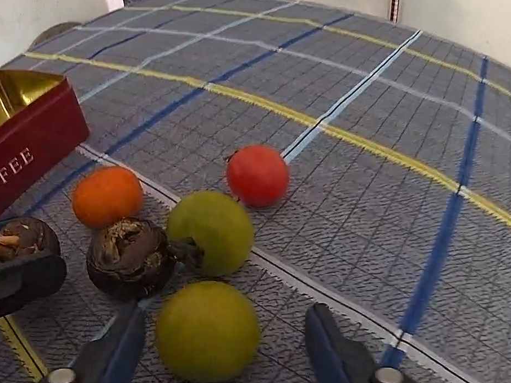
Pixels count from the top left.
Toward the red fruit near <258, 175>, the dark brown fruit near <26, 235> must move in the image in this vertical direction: up.
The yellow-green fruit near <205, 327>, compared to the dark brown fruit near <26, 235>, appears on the right side in the image.
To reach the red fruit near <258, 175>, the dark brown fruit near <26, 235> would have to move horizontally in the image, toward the right.
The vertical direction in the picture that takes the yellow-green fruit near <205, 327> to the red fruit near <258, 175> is up.
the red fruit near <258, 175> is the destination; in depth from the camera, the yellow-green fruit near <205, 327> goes farther
